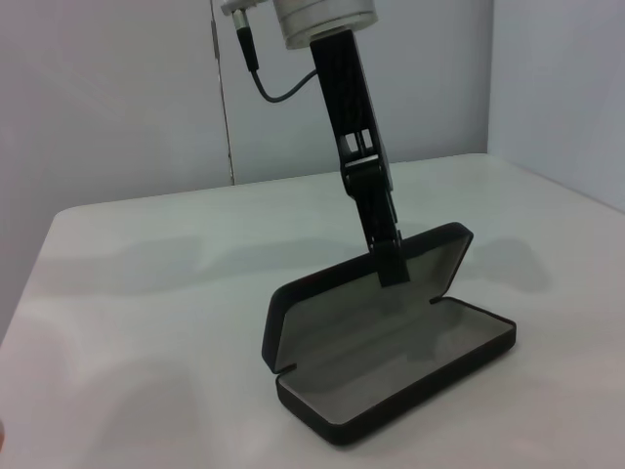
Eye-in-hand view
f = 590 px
Depth estimate for the case near (391, 342), please.
=> Approx. 43.4cm.
So which is further, the point at (352, 370) or the point at (38, 211)?
=> The point at (38, 211).
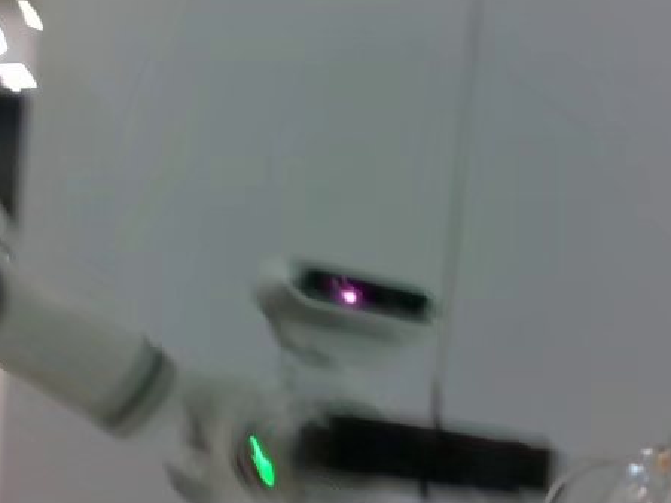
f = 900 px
Depth estimate for the point at (98, 259), please.
=> Approx. 72.1cm.
